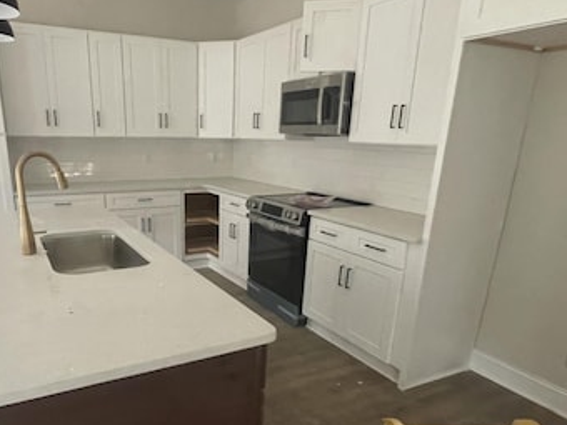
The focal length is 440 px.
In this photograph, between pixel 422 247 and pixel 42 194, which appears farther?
pixel 42 194

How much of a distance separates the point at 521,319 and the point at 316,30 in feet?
7.64

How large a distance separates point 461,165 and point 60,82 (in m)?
3.33

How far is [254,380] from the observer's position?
3.99 feet

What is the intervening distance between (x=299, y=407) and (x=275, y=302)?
1.29m

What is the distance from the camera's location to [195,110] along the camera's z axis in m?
4.69

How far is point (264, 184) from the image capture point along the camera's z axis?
4711mm

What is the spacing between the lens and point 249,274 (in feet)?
13.0

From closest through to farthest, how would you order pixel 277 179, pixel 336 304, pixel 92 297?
pixel 92 297, pixel 336 304, pixel 277 179

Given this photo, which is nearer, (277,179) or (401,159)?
(401,159)

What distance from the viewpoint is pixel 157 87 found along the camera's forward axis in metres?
4.43

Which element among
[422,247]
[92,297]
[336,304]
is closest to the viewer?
[92,297]

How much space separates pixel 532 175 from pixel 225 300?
7.05ft

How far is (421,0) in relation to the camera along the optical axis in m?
2.80

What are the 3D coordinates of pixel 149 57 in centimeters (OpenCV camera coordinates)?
(-132, -146, 434)

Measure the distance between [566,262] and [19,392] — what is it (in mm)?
2718

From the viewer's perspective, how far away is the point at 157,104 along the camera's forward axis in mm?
4445

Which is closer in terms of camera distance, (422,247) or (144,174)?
(422,247)

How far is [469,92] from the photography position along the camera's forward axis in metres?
2.48

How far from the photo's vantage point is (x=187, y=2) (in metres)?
4.83

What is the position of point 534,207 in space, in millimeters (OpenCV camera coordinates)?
(1377, 3, 2750)

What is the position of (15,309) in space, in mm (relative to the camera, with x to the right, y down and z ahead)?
(-773, 276, 1147)

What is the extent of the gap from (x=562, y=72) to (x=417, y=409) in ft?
6.33
